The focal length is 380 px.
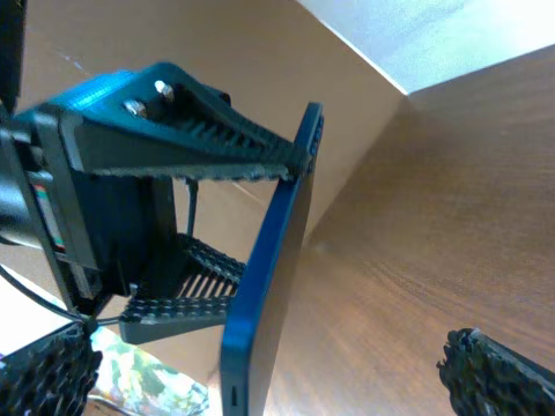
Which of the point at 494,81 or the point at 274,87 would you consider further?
the point at 274,87

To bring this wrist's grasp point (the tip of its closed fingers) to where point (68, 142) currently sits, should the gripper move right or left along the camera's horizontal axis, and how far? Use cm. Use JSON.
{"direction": "left", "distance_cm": 6.5}

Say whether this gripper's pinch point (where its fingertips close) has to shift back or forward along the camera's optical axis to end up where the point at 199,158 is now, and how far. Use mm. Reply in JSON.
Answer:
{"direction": "forward", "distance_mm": 32}

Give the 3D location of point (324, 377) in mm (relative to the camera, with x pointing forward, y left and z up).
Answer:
(501, -63, -226)

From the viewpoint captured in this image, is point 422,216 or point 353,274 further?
point 353,274

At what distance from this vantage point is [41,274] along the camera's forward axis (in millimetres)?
713

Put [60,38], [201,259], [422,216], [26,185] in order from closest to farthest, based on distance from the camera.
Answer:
[26,185] < [201,259] < [422,216] < [60,38]

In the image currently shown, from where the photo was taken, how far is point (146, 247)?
0.198 m

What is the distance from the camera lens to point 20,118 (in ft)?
0.406

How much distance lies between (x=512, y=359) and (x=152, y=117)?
0.129 metres

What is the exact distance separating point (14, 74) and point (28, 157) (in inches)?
3.23

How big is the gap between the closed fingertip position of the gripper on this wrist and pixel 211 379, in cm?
79.0

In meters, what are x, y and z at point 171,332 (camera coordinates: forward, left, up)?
(0.177, 0.050, -0.059)

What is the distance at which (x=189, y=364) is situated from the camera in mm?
800

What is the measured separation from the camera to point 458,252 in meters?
0.442

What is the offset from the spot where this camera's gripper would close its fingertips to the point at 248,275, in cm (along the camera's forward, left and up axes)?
(1.1, 0.8, 1.6)

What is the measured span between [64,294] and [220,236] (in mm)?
645

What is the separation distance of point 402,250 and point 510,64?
14.04 inches

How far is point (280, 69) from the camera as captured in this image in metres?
0.827

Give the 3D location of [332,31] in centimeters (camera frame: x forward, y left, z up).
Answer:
(85.1, -12.5, 40.1)

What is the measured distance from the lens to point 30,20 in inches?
28.65

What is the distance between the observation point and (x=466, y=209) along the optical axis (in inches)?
18.77

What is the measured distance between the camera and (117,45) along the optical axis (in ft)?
2.500

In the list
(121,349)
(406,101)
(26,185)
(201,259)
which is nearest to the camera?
(26,185)

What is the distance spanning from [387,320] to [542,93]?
36.3cm

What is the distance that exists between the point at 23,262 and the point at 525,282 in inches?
31.49

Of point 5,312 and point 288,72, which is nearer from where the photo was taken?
point 288,72
